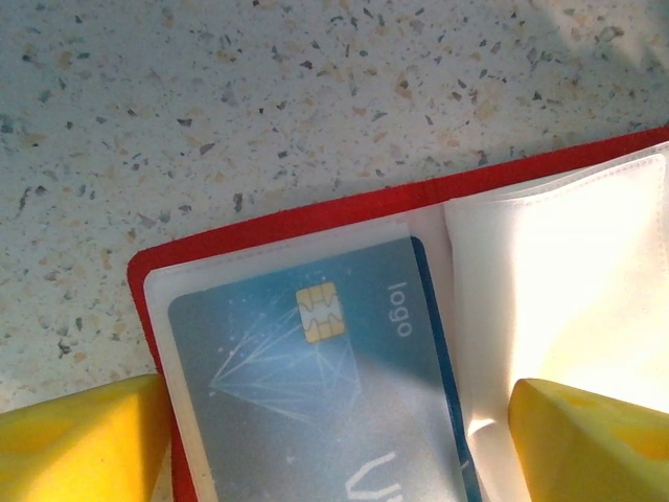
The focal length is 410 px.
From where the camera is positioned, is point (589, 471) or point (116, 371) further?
point (116, 371)

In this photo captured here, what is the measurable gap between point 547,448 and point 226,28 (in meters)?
0.112

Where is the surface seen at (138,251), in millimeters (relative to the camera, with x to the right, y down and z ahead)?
(-45, 0, 93)

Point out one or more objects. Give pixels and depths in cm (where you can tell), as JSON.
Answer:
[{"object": "blue chip card", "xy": [315, 388], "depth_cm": 8.7}, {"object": "clear sleeve", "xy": [158, 298]}, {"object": "open card holder", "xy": [273, 224], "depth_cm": 9.0}]

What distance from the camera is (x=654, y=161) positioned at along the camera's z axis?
0.307ft

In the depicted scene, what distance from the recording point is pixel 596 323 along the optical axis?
0.095 meters

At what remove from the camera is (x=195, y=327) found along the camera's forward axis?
0.280 feet

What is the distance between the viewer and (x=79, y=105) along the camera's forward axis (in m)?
0.091

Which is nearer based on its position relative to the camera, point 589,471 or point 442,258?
point 589,471

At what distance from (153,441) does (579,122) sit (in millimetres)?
122

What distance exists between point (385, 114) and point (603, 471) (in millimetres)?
80

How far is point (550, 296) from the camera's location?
92 millimetres

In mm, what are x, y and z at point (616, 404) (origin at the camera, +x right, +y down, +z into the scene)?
(53, 29, 76)

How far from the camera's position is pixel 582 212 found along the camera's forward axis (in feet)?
0.299

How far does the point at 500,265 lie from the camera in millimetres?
89

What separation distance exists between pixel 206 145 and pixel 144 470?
0.230 feet

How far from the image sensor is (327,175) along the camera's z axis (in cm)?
9.6
